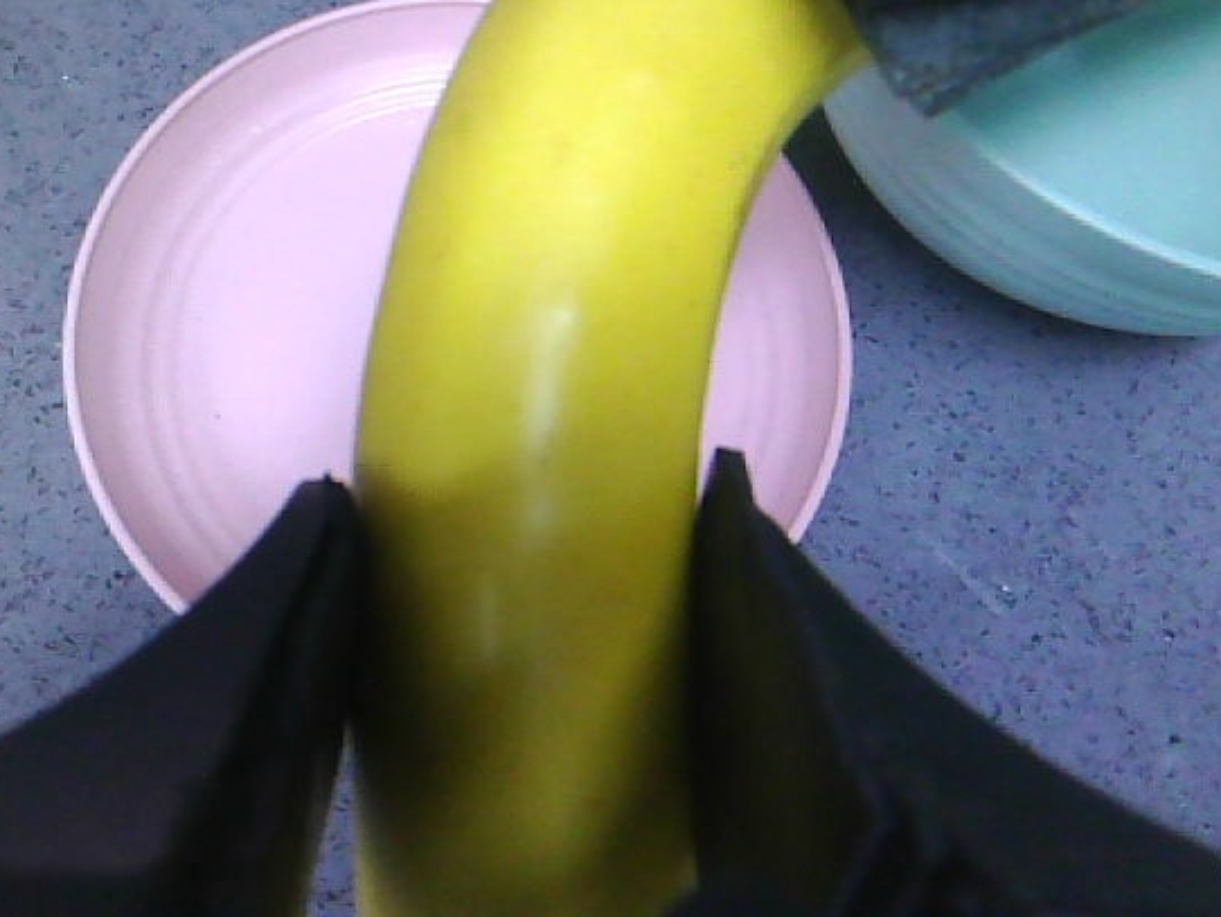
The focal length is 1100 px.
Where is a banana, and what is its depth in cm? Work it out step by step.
Position in the image: (667, 32)
Endpoints: (373, 332), (702, 401)
Size in pixels = sqrt((702 - 373)^2 + (401 - 332)^2) = 336 px
Real size: about 3.6 cm
Depth = focal length * real size / size in pixels = 1100 * 3.6 / 336 = 11.8 cm
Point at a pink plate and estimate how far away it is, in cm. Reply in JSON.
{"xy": [237, 239], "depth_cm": 30.5}
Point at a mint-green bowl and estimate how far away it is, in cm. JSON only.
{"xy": [1093, 183], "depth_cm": 33.2}
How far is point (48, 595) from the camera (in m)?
0.27
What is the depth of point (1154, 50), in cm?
34.7
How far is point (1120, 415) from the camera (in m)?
0.31
